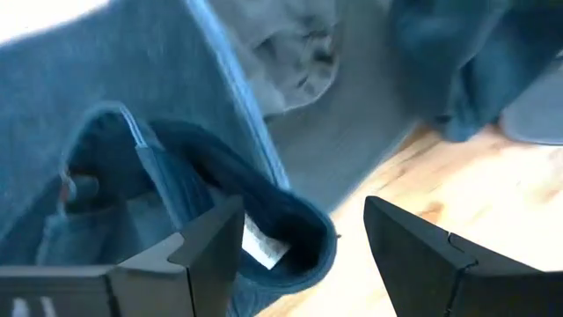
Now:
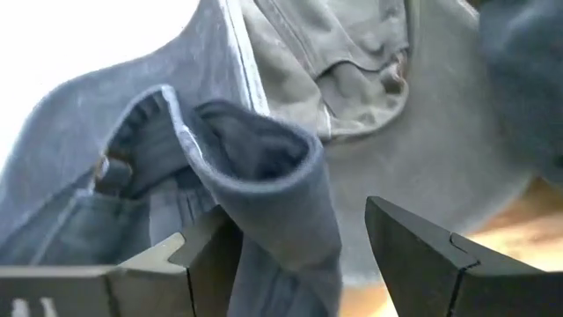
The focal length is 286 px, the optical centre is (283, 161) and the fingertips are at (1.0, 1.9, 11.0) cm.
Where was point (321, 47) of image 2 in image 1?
[255, 17]
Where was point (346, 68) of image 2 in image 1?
[280, 38]
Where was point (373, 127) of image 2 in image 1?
[314, 96]
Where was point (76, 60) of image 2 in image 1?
out of view
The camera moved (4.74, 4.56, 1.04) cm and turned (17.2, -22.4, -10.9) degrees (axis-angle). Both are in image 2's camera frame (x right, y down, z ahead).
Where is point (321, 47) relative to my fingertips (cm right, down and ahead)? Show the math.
Match in image 1: (255, 17)
Lens distortion: small
Corrected for the turn = (255, 17) rotated by (-17.2, 22.4, 10.9) degrees = (386, 117)
Shift in y = 117 - 47 = 70 px
Pixels from centre = 117 - 161 = -44 px
Depth = (focal length × move down - pixels from centre × move ahead) / shift = (286 × 4.56 - (-44) × 1.04) / 70 = (1304.16 - (-45.76)) / 70 = 1349.92 / 70 = 19.3 cm
Right of the camera = (x - centre x) × depth / focal length = (321 - 283) × 19.3 / 286 = 2.6 cm
Down from the camera = (y - centre y) × depth / focal length = (47 - 161) × 19.3 / 286 = -7.7 cm
Offset = (right, down, depth) - fingertips = (2.6, -7.7, 19.3) - (1.0, 1.9, 11.0) = (1.6, -9.6, 8.3) cm
Would the fingertips close on that exact spot? no
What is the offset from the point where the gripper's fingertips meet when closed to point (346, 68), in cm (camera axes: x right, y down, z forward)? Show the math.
Match in image 1: (280, 38)
Lens distortion: small
Corrected for the turn = (280, 38) rotated by (-17.2, 22.4, 10.9) degrees = (409, 137)
Shift in y = 137 - 68 = 69 px
Pixels from centre = 137 - 161 = -24 px
Depth = (focal length × move down - pixels from centre × move ahead) / shift = (286 × 4.56 - (-24) × 1.04) / 69 = (1304.16 - (-24.96)) / 69 = 1329.12 / 69 = 19.3 cm
Right of the camera = (x - centre x) × depth / focal length = (346 - 283) × 19.3 / 286 = 4.3 cm
Down from the camera = (y - centre y) × depth / focal length = (68 - 161) × 19.3 / 286 = -6.3 cm
Offset = (right, down, depth) - fingertips = (4.3, -6.3, 19.3) - (1.0, 1.9, 11.0) = (3.3, -8.2, 8.3) cm
Would the fingertips close on that exact spot? no
